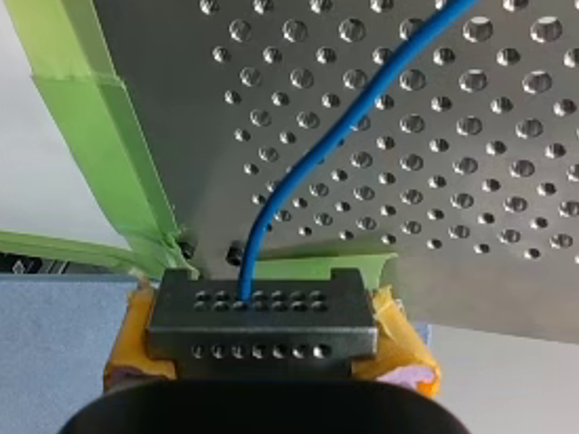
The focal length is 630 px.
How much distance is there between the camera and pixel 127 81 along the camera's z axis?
0.265 meters

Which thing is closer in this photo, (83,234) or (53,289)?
(83,234)

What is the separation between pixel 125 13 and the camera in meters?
0.239

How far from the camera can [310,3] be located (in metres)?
0.218

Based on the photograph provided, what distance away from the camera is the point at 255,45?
0.236 metres

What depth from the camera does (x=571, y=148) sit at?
0.240m

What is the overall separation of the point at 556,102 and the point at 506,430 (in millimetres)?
307

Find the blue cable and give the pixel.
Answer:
(323, 150)

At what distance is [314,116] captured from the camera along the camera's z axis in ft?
0.841

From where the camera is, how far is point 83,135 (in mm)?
299

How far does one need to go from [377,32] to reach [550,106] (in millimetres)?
66

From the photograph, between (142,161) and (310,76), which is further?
(142,161)

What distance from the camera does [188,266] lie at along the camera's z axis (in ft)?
1.187

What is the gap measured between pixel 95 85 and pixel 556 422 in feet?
1.203

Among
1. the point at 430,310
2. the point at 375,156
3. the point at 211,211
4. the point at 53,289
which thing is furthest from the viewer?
the point at 53,289

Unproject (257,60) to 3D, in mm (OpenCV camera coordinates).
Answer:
(-12, -60, 241)

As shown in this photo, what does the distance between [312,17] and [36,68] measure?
128mm

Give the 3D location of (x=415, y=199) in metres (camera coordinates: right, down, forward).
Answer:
(0.055, -0.008, 0.280)

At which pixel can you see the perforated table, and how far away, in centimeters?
(537, 165), 25.0 centimeters
